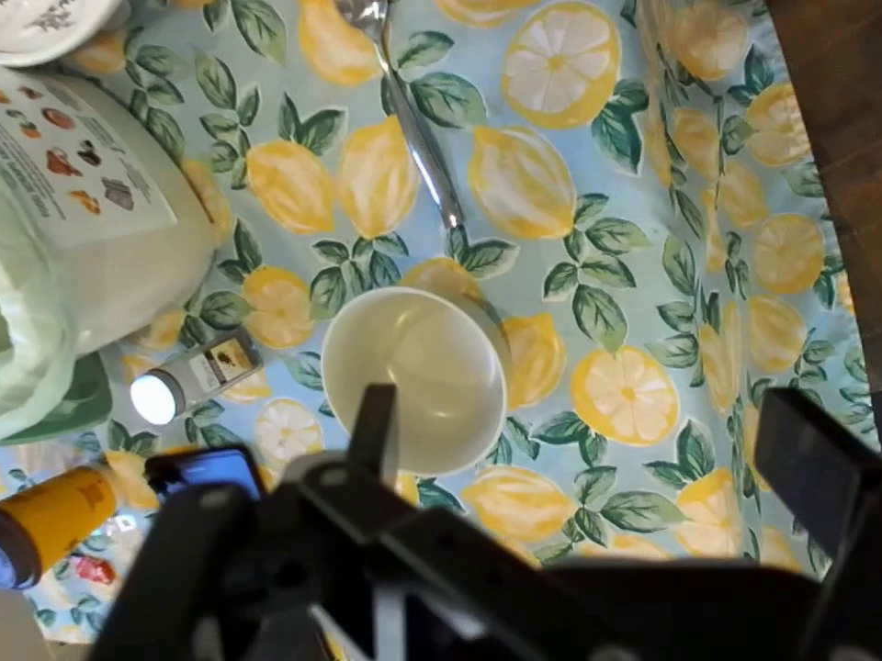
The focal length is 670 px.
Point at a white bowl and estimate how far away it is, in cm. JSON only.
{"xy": [425, 375], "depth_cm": 53.1}
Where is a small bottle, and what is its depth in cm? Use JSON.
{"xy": [206, 371], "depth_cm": 55.0}
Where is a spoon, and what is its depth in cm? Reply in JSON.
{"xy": [416, 138], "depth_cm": 47.7}
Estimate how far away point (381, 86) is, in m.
0.477
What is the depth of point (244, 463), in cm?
64.6
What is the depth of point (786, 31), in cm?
63.0
